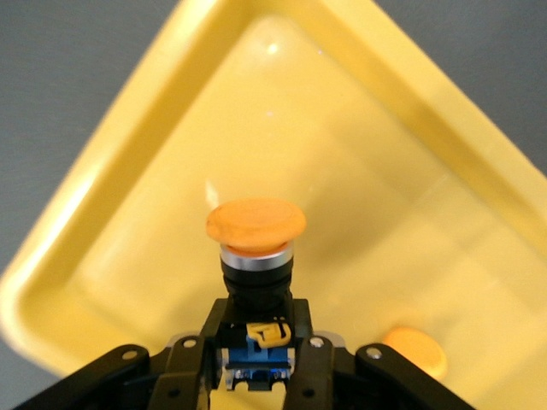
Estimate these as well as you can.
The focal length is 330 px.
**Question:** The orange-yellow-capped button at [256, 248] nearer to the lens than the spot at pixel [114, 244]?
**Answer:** Yes

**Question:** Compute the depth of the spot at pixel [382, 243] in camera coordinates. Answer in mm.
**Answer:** Maybe 207 mm.

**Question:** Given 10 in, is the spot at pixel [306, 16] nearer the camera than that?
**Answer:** Yes

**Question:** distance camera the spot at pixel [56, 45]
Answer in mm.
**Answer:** 173 mm or so.

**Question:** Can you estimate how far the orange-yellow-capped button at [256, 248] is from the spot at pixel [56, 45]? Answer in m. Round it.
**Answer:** It comes to 0.16 m.

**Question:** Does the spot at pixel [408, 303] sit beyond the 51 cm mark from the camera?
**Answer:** No

